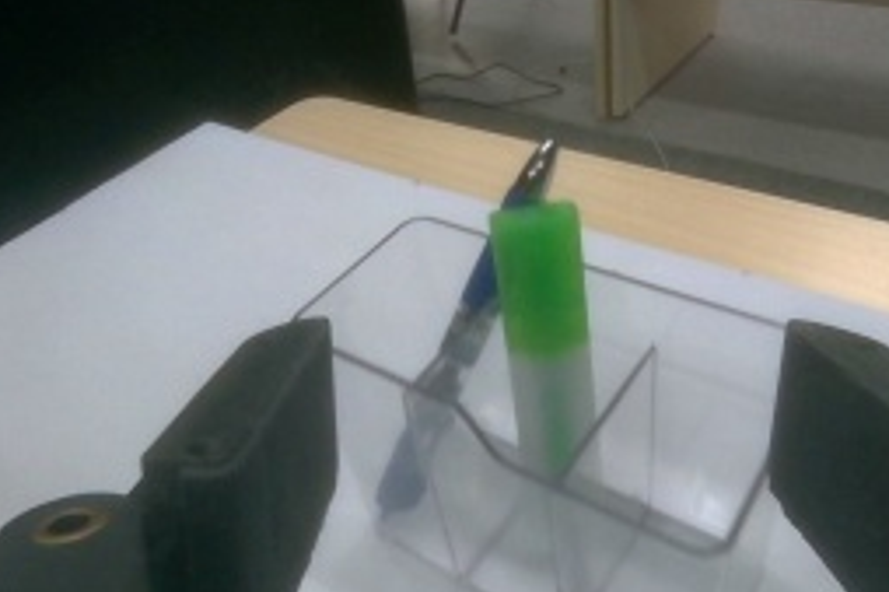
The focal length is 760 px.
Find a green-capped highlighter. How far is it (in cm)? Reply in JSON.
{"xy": [533, 232], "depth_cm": 19.9}
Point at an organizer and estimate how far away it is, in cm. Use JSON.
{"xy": [614, 548], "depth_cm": 18.1}
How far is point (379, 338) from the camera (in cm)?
24.5
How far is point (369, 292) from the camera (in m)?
0.234
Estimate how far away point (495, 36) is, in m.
2.292
